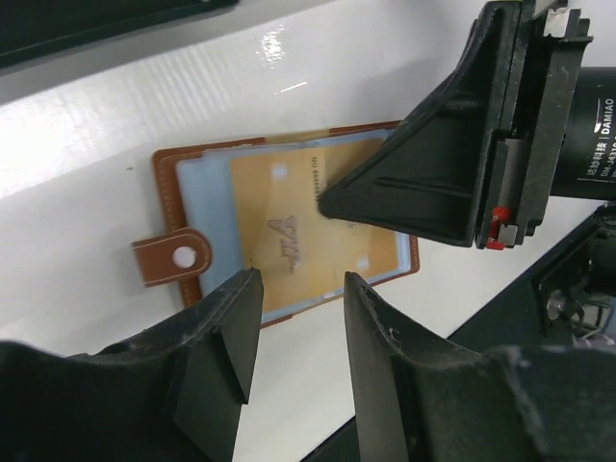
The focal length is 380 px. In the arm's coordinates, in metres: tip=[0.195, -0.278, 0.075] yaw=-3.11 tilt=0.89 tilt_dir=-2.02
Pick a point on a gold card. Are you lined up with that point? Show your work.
Gold card: pixel (302, 250)
Spot straight below the gripper: (250, 252)
Error right in the picture ≈ 0.030 m
Error up in the picture ≈ -0.002 m
Picture right, in the arm's axes = (cos(yaw), sin(yaw)) = (cos(-3.11), sin(-3.11)) = (-1.000, -0.032)
Picture up, in the arm's axes = (-sin(yaw), cos(yaw)) = (0.032, -1.000)
Move = error right × picture right + error up × picture up = 0.030 × (-1.000, -0.032) + (-0.002) × (0.032, -1.000) = (-0.030, 0.001) m
Goal = tip + move = (0.195, -0.278) + (-0.030, 0.001) = (0.165, -0.277) m
Length of the move = √((-0.030)² + 0.001²) = 0.030 m
Lined up (within 0.02 m)? 0.030 ≥ 0.02, so no
